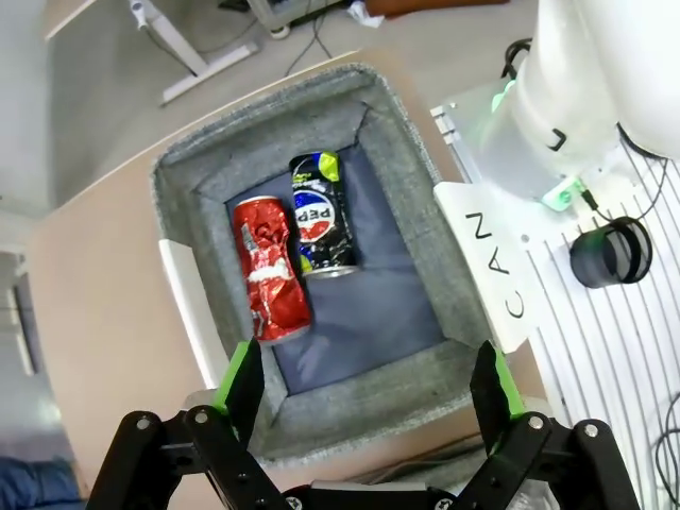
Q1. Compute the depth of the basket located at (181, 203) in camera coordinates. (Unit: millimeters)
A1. Around 346 mm.

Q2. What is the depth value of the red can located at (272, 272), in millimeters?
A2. Around 336 mm.

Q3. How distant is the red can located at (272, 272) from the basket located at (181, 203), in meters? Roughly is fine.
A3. Around 0.11 m.

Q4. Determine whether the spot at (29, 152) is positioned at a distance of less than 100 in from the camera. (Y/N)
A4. Y.

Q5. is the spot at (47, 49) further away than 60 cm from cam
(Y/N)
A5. Y.

